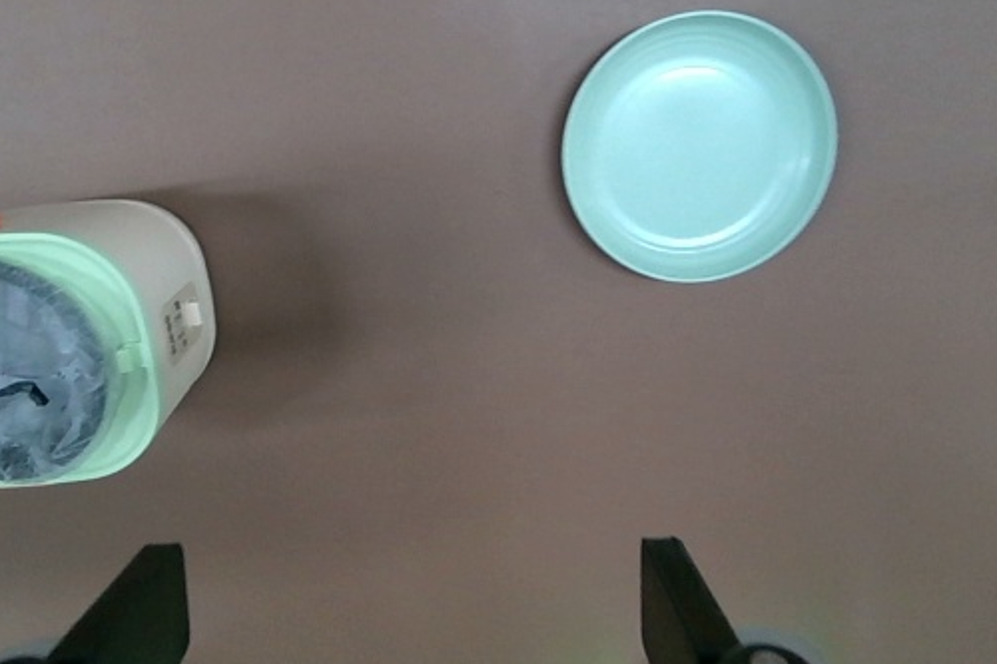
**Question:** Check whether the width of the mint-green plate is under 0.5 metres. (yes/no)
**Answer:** Yes.

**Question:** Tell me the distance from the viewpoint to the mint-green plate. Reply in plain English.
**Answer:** The distance between the lens and the mint-green plate is 0.574 metres.

